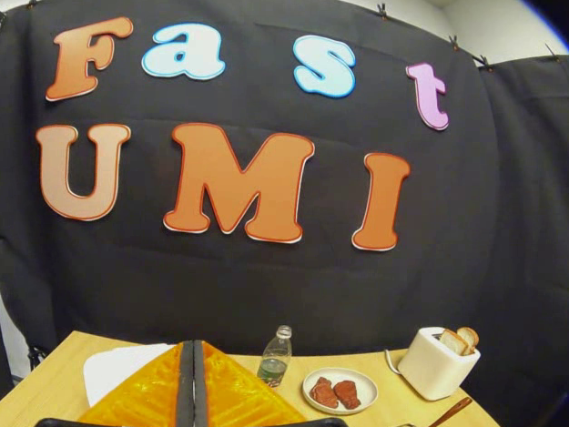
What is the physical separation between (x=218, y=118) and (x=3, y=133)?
2.386ft

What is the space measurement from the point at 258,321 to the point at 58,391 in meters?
0.57

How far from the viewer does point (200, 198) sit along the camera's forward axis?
27.51 inches

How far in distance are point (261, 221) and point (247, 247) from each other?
84 mm

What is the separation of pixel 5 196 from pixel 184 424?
40.28 inches

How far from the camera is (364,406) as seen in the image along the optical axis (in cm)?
52.4

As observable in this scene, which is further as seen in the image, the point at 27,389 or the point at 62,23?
the point at 62,23

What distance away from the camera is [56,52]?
22.50 inches

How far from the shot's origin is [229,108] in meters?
0.70

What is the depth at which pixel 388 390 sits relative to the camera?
608 mm

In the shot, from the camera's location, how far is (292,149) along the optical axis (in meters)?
0.74

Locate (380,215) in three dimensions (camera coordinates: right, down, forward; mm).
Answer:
(283, 3, 820)

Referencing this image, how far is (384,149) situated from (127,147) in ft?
2.34

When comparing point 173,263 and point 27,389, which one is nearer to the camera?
point 27,389

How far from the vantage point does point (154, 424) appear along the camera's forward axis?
0.06m

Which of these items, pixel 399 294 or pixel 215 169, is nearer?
pixel 215 169

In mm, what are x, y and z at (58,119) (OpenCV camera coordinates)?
(-627, -334, 617)

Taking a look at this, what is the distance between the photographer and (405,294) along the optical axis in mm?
876

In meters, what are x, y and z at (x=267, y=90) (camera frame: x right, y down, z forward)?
(-0.024, -0.369, 0.716)

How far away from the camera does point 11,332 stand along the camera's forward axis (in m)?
0.63

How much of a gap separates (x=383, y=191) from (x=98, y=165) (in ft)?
2.62
